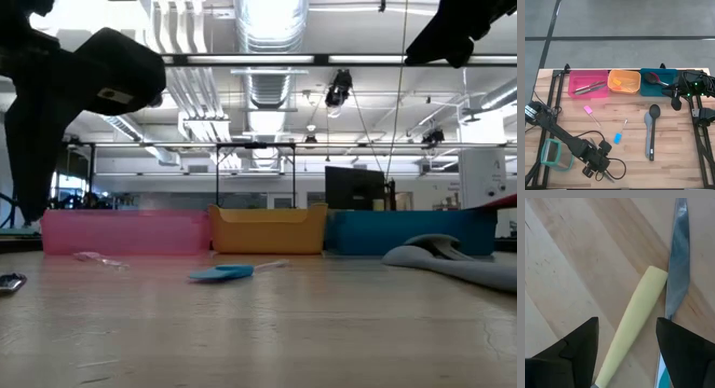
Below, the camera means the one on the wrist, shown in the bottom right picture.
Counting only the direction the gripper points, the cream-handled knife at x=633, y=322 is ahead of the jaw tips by 1 in.
